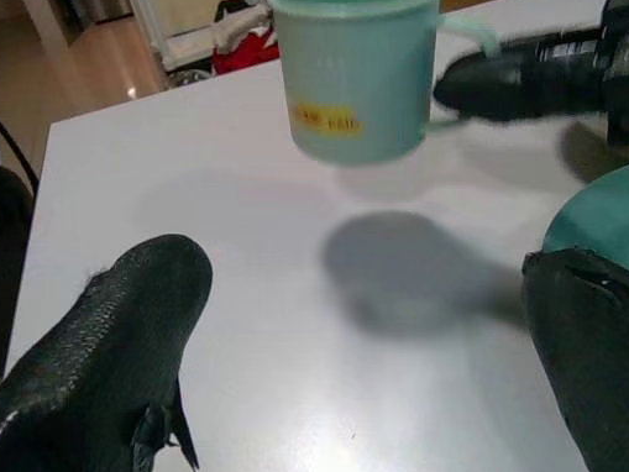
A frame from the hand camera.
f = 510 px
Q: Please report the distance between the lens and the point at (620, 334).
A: approximately 0.071 m
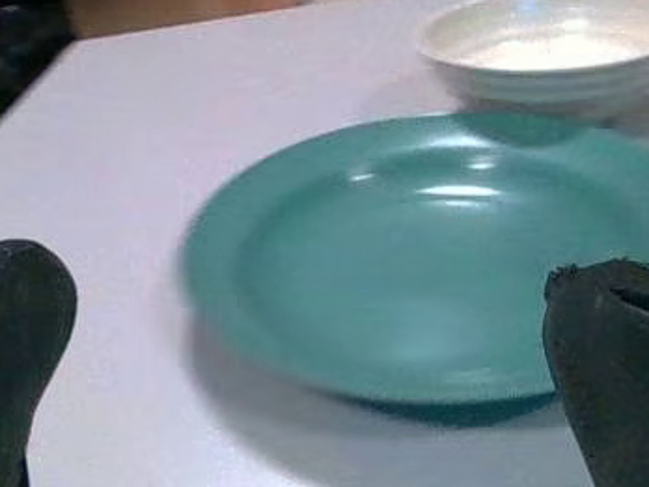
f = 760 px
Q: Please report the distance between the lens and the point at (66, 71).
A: approximately 0.732 m
